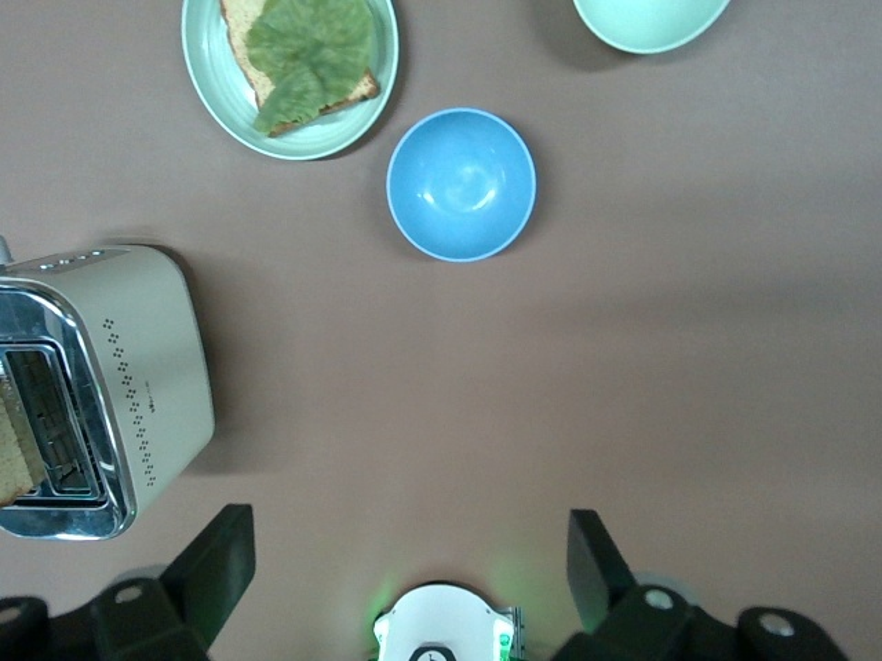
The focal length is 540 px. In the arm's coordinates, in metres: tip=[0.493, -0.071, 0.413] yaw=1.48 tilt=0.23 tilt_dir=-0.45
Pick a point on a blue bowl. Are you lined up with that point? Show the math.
Blue bowl: at (460, 179)
Spot straight below the gripper: (466, 277)
Offset right in the image ≈ -0.004 m
Offset up in the image ≈ 0.100 m
Image right, in the arm's axes = (cos(yaw), sin(yaw)) = (cos(1.48), sin(1.48)) = (0.091, 0.996)
Image up, in the arm's axes = (-sin(yaw), cos(yaw)) = (-0.996, 0.091)
Move = offset right · image right + offset up · image up = -0.004 · (0.091, 0.996) + 0.100 · (-0.996, 0.091) = (-0.100, 0.005) m
Target = tip + move = (0.493, -0.071) + (-0.100, 0.005) = (0.393, -0.066) m
Length of the move = √((-0.100)² + 0.005²) = 0.100 m
Lined up (within 0.02 m)? 0.100 ≥ 0.02, so no
